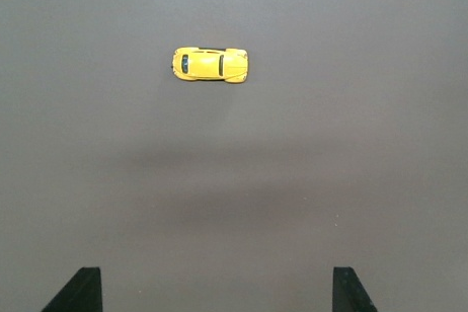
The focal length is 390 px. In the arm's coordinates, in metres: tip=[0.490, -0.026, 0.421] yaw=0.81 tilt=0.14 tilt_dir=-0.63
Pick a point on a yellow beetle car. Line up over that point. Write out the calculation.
Yellow beetle car: at (193, 62)
Spot straight below the gripper: (230, 102)
Offset right in the image ≈ -0.048 m
Offset up in the image ≈ 0.062 m
Image right, in the arm's axes = (cos(yaw), sin(yaw)) = (cos(0.81), sin(0.81)) = (0.689, 0.724)
Image up, in the arm's axes = (-sin(yaw), cos(yaw)) = (-0.724, 0.689)
Move = offset right × image right + offset up × image up = -0.048 × (0.689, 0.724) + 0.062 × (-0.724, 0.689) = (-0.078, 0.008) m
New position = tip + move = (0.490, -0.026) + (-0.078, 0.008) = (0.412, -0.018) m
Distance to move = √((-0.078)² + 0.008²) = 0.078 m
Lined up already (within 0.02 m)? 0.078 ≥ 0.02, so no
